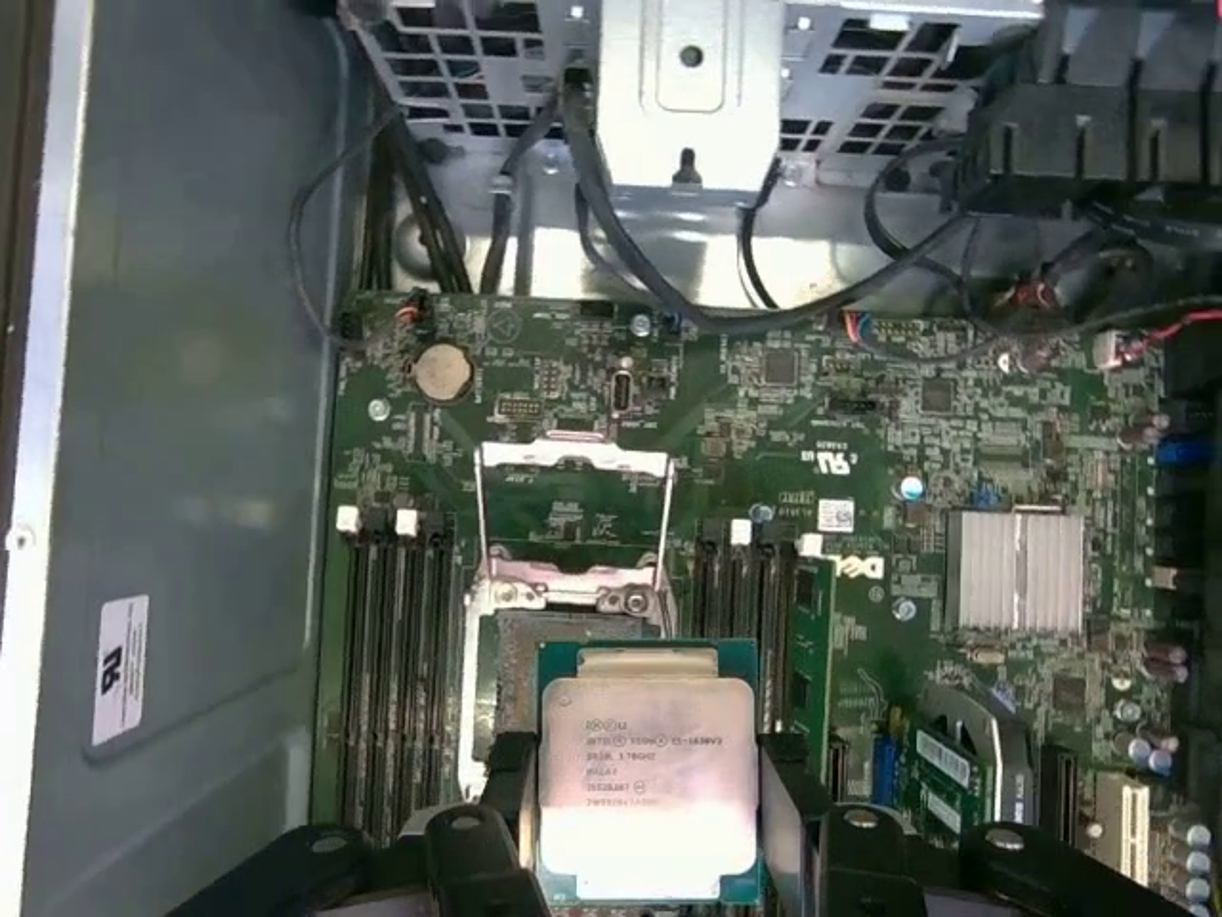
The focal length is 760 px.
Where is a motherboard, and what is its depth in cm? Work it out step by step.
Pixel: (923, 530)
Opposite edges: (325, 555), (1169, 617)
Apparent size = sqrt((1169 - 325)^2 + (617 - 555)^2) = 846 px
Physical size ≈ 30.6 cm
Depth = focal length * physical size / apparent size = 760 * 30.6 / 846 = 27.5 cm
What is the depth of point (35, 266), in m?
0.129
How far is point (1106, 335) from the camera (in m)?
0.273
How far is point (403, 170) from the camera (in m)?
0.289
